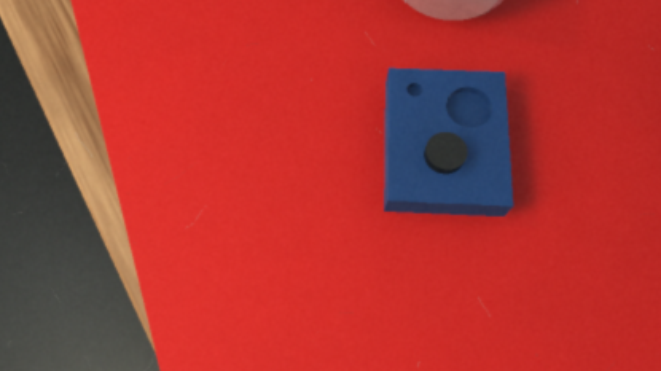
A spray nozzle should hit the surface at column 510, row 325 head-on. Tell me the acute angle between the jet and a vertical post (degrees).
0°
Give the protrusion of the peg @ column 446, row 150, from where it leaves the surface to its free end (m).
0.006 metres
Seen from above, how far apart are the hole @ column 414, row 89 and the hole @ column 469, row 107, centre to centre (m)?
0.031 metres
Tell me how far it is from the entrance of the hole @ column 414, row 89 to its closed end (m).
0.004 metres
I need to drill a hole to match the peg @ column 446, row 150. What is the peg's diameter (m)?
0.022 metres
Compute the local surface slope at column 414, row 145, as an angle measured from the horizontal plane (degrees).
1°
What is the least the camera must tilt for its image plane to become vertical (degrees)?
68°
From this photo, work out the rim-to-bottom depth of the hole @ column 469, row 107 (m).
0.005 metres
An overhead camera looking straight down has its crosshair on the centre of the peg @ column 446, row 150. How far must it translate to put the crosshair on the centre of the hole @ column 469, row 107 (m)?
0.033 metres
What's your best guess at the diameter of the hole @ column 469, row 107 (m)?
0.025 metres
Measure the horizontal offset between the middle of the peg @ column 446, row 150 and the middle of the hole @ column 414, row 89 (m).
0.042 metres
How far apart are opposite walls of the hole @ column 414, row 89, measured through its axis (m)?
0.009 metres
